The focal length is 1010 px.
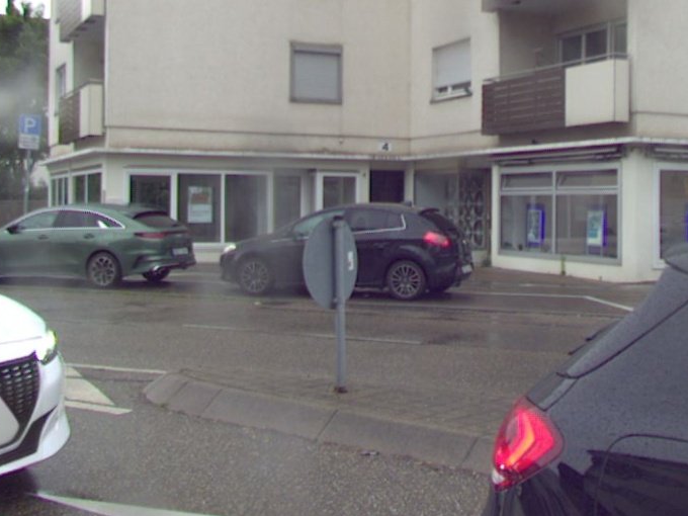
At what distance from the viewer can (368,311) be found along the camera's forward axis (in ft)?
50.0

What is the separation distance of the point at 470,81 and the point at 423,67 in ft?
7.96

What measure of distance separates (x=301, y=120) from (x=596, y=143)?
8.85 meters

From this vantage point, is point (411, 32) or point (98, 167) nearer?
point (98, 167)

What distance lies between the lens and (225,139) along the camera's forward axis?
24768mm

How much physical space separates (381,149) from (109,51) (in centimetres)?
739

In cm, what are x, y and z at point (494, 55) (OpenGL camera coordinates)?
(348, 454, -2289)

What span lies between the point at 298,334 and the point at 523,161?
11.7 m

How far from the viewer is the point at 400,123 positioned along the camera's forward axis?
1050 inches

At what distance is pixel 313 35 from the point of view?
83.8 ft

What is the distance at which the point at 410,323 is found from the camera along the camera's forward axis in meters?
13.1

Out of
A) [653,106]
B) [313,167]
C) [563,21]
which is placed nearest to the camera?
[653,106]

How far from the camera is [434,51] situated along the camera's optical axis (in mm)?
25671

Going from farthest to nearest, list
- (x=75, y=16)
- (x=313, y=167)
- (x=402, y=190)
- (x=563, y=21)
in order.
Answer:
(x=402, y=190) > (x=75, y=16) > (x=313, y=167) > (x=563, y=21)

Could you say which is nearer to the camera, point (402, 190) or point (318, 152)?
point (318, 152)

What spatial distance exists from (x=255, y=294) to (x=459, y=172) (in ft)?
31.1

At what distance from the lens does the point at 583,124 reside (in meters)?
19.4

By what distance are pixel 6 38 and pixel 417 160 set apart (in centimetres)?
1990

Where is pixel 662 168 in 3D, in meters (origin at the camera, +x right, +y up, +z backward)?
(6.02, 1.63, -18.77)

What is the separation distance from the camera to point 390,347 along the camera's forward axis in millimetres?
10594

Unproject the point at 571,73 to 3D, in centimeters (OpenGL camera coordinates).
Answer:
(450, 353, -1961)

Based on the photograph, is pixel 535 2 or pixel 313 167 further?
pixel 313 167

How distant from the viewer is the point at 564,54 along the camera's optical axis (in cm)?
2337
